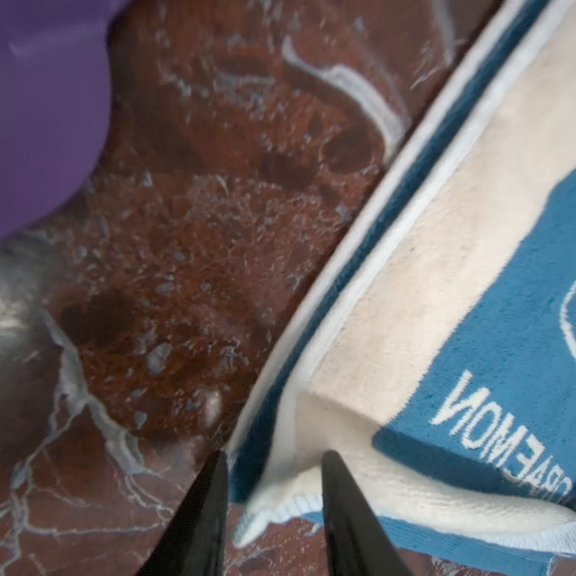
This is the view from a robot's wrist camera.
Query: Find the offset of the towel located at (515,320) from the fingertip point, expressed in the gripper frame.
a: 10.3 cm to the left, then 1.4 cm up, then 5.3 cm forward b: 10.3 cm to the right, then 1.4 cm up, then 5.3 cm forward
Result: b
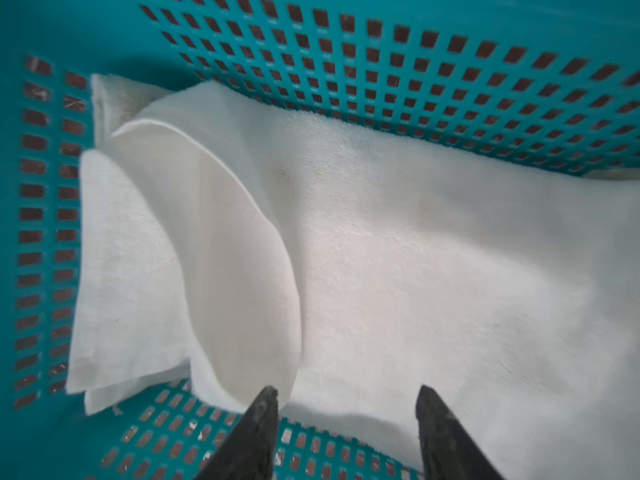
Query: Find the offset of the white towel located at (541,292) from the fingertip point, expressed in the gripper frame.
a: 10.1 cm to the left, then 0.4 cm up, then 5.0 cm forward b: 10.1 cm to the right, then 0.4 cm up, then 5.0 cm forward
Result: b
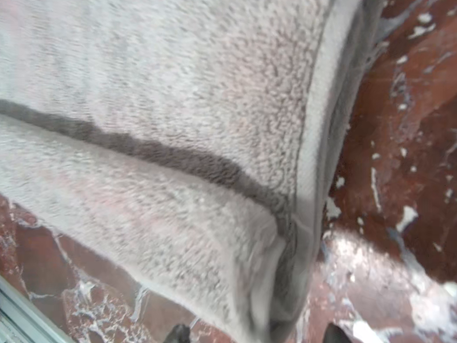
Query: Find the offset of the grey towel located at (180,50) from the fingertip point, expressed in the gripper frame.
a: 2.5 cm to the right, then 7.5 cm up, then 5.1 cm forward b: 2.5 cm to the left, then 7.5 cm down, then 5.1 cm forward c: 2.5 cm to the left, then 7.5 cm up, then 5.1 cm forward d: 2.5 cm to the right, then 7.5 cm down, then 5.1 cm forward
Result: c
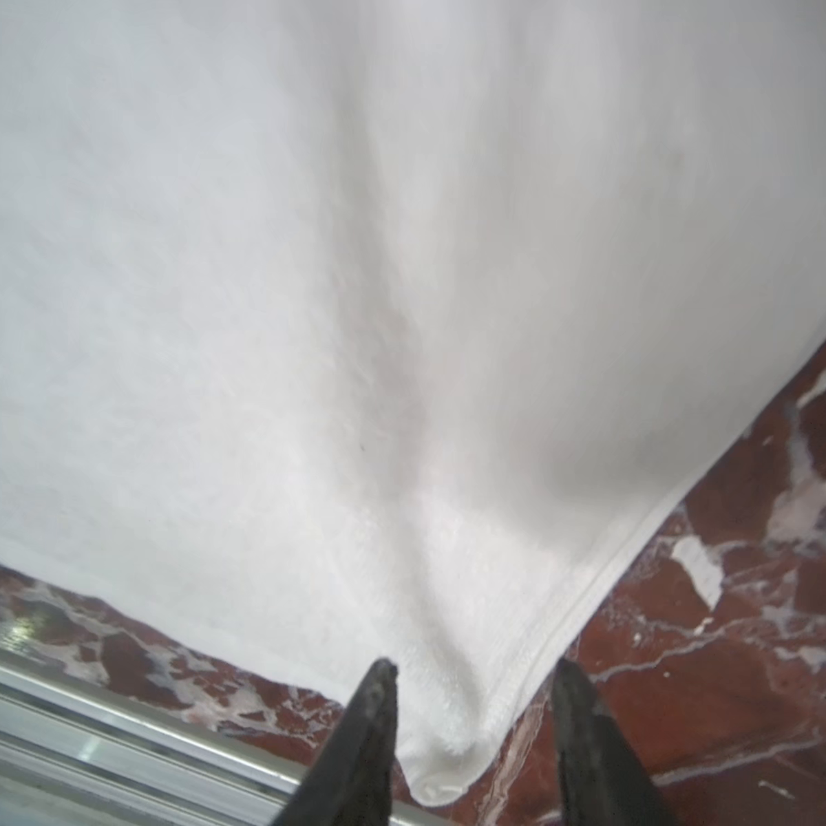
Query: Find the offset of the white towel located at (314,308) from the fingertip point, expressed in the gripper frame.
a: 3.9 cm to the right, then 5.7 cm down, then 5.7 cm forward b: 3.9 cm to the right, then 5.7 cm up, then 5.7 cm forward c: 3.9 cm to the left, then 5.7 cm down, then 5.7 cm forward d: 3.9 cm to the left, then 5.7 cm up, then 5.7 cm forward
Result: d
